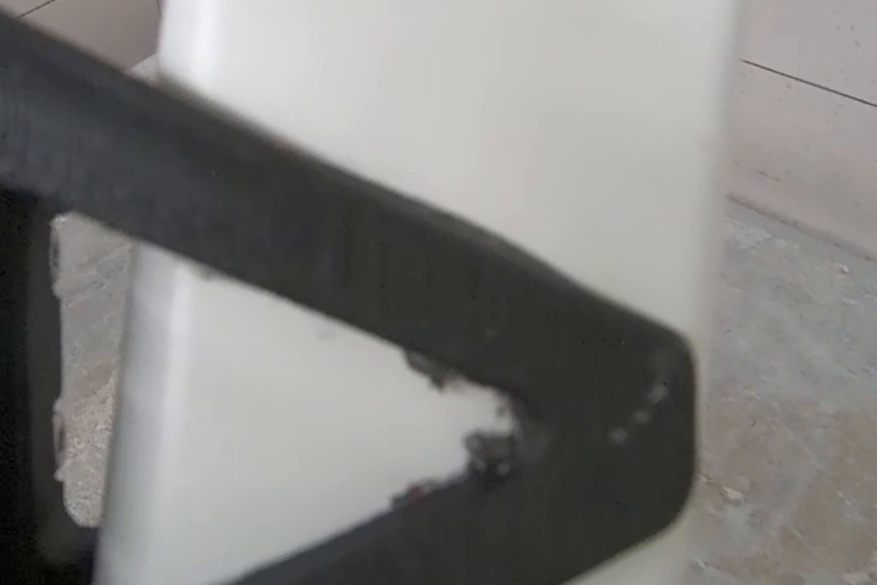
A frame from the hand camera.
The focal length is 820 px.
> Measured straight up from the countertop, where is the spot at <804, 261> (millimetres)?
0 millimeters
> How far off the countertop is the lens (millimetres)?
348 millimeters
